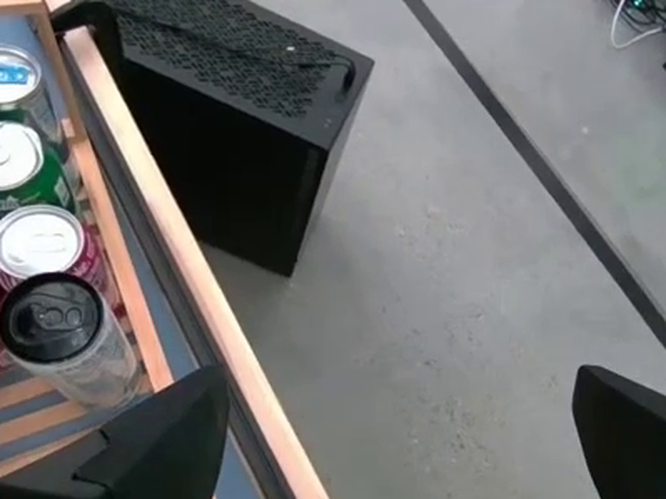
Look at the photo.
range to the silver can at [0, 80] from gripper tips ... 40 cm
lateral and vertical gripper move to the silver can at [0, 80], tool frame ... left 25 cm, up 7 cm
